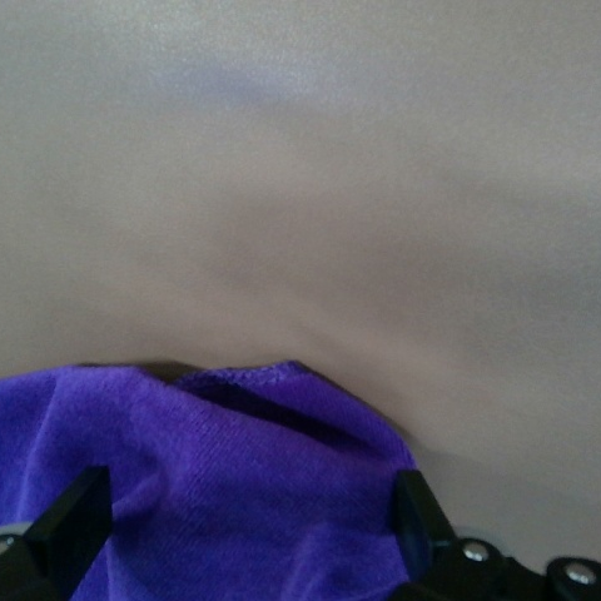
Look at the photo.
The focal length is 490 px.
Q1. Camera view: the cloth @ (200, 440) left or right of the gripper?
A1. Left

